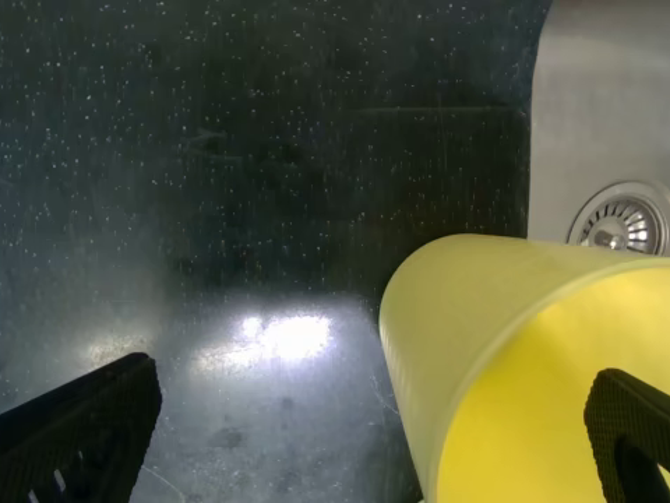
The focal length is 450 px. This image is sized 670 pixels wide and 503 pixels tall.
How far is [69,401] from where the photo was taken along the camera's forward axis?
0.07m

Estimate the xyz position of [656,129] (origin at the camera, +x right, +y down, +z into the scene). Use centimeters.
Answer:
(11.9, -4.5, 16.3)

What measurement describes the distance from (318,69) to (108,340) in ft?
0.34

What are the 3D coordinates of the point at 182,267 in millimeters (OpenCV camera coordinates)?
(-47, 5, 141)

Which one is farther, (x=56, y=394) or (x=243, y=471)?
(x=243, y=471)

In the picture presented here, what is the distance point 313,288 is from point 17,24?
109mm

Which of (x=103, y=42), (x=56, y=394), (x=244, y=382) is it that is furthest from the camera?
(x=244, y=382)

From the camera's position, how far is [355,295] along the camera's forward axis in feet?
0.50

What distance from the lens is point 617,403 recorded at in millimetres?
84

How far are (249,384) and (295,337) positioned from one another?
0.02 meters

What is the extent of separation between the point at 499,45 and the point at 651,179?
0.08 m

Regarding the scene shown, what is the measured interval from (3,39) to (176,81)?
43 mm

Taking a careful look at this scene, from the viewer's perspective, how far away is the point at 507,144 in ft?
0.50

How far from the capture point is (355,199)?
14.7 cm

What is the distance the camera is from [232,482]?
157 mm

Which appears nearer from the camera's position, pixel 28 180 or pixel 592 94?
pixel 28 180

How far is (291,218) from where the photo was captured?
144mm

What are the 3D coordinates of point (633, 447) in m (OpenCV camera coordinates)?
(0.055, 0.036, 0.081)

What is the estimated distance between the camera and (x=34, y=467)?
6.4 cm

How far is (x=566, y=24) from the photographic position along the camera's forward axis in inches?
5.85

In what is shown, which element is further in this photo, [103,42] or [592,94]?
[592,94]

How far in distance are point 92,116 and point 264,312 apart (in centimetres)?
7.5

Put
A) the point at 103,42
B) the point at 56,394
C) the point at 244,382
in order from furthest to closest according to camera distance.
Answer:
the point at 244,382, the point at 103,42, the point at 56,394
